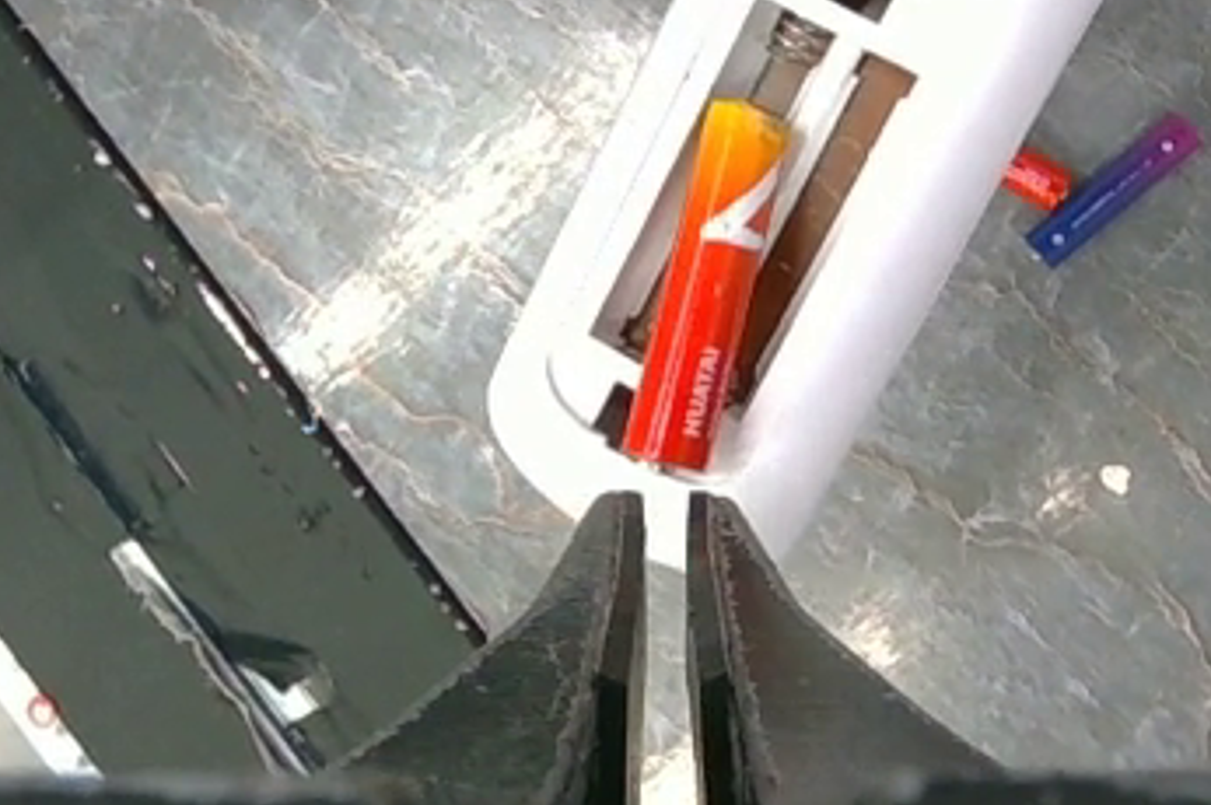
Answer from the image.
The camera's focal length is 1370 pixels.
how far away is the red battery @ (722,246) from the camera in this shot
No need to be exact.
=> 16cm
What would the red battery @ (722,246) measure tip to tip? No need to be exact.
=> 4cm
